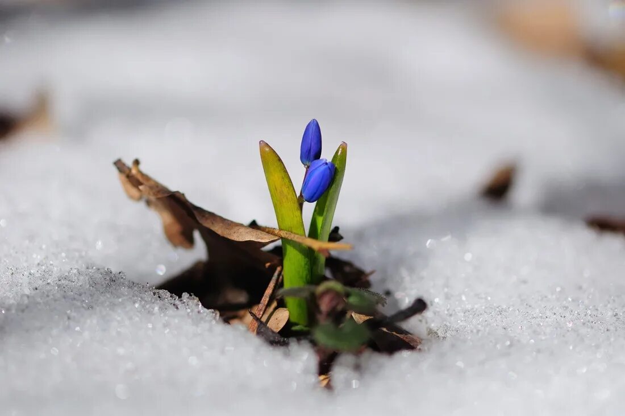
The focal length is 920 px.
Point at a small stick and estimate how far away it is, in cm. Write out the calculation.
Location: (266, 299)
Edges: (250, 332), (280, 266)
Size in the image = √((280 − 250)² + (332 − 266)²) = 72 px
True size ≈ 2.2 cm
Depth = focal length × true size / size in the image = 920 × 2.2 / 72 = 28.1 cm
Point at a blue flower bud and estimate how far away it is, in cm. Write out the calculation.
Location: (311, 143)
Edges: (306, 165), (314, 119)
Size in the image = √((314 − 306)² + (165 − 119)²) = 47 px
True size ≈ 1.4 cm
Depth = focal length × true size / size in the image = 920 × 1.4 / 47 = 27.4 cm
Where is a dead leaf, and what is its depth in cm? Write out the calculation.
Location: (201, 215)
Edges: (123, 186), (350, 247)
Size in the image = √((350 − 123)² + (247 − 186)²) = 235 px
True size ≈ 7.4 cm
Depth = focal length × true size / size in the image = 920 × 7.4 / 235 = 29.0 cm
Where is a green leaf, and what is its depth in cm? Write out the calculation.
Location: (288, 224)
Edges: (263, 141), (305, 324)
Size in the image = √((305 − 263)² + (324 − 141)²) = 188 px
True size ≈ 5.4 cm
Depth = focal length × true size / size in the image = 920 × 5.4 / 188 = 26.4 cm
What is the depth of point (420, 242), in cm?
33.6
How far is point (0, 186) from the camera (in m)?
0.345
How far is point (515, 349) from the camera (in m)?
0.261
